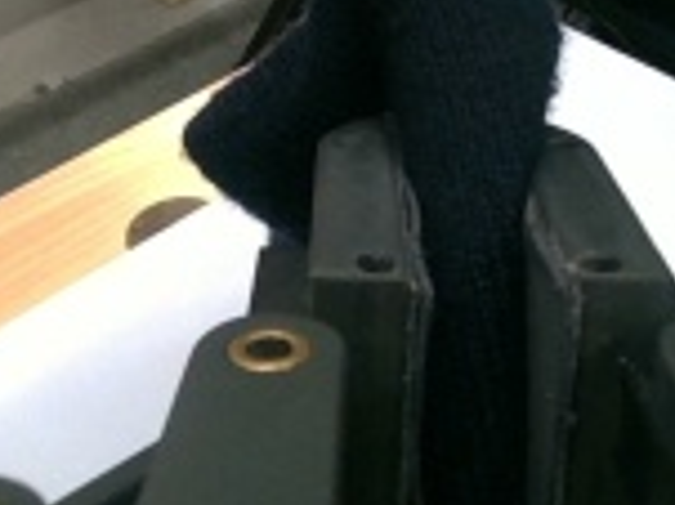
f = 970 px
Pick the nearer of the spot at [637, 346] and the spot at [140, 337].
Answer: spot at [637, 346]
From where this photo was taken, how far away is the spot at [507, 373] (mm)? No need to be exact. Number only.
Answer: 90
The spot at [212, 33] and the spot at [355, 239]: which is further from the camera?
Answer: spot at [212, 33]
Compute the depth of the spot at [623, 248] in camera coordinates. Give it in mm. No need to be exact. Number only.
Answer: 82
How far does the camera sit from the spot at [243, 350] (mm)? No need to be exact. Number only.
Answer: 73
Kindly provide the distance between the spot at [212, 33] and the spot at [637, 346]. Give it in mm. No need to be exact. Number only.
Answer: 1657
